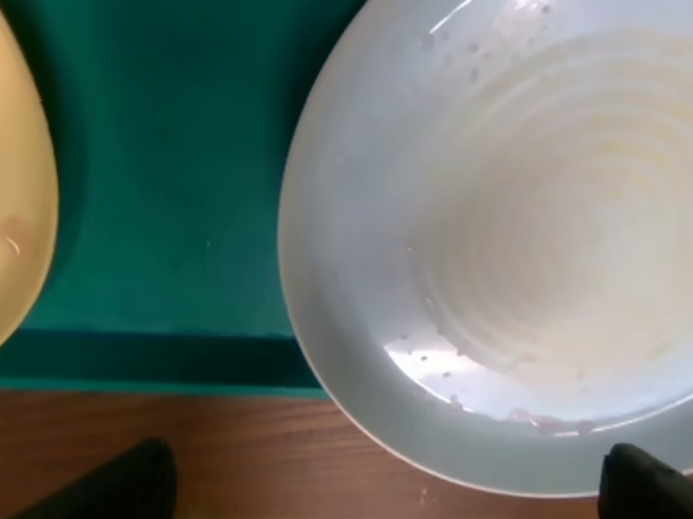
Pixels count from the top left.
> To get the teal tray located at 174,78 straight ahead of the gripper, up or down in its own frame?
up
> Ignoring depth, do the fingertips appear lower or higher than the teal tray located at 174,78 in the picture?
lower
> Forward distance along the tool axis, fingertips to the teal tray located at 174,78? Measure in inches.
3.0 inches
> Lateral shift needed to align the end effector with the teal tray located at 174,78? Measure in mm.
57 millimetres to the left
